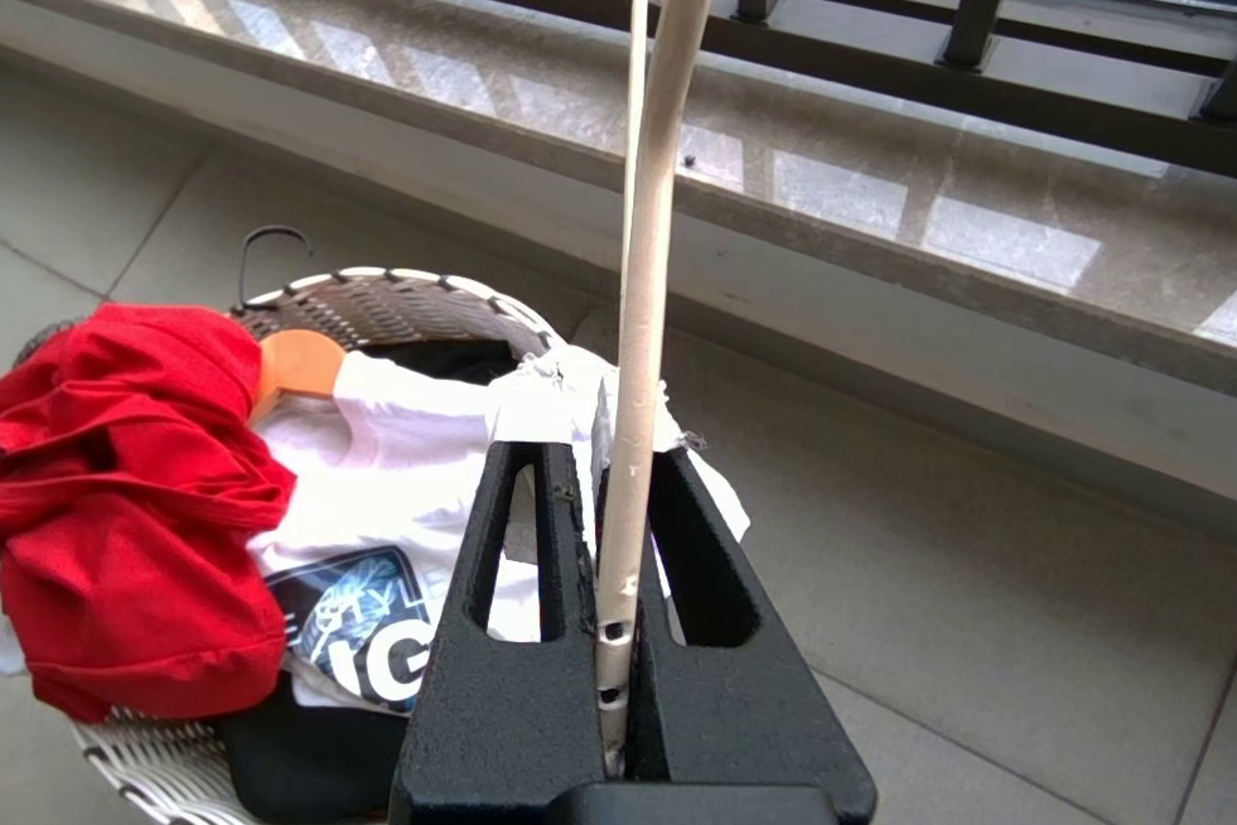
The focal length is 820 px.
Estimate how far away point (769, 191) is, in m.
0.526
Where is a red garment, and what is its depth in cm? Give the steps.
Pixel: (100, 466)
Opposite edges: (15, 370), (255, 704)
Span in pixels = √((255 - 15)² + (704 - 370)²) = 411 px
Real span ≈ 23.6 cm
Distance = focal length · real span / span in pixels = 820 · 23.6 / 411 = 47.1 cm
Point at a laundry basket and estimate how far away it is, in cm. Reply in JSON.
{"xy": [156, 758], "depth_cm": 48.7}
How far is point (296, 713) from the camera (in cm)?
45.3
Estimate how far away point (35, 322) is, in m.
1.072
